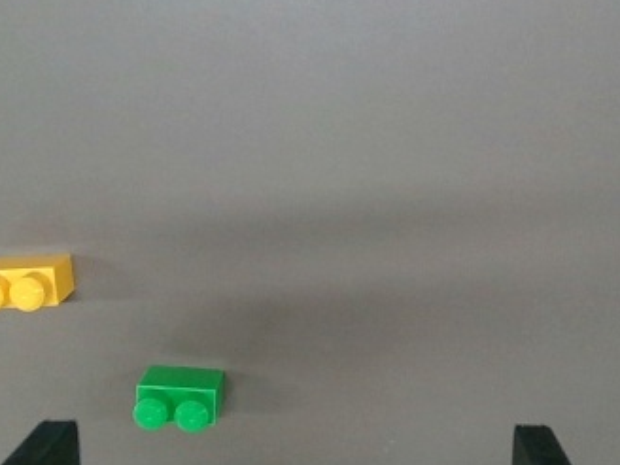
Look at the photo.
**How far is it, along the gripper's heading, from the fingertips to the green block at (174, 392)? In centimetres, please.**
About 39.7 cm.

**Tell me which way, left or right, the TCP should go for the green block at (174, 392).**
Left.

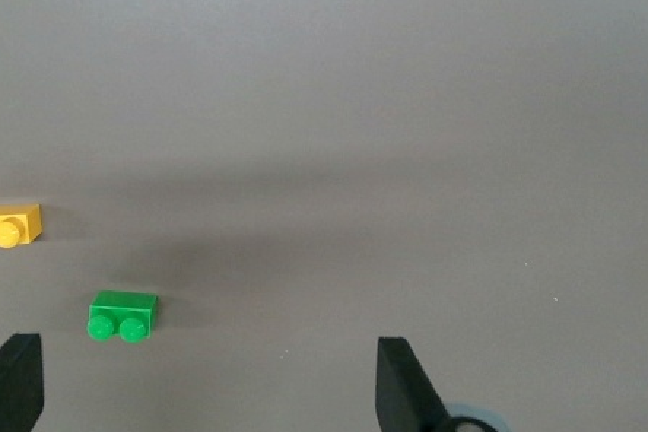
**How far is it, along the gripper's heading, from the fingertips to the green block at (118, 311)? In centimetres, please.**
About 39.6 cm.

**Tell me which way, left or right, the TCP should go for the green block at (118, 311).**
Left.

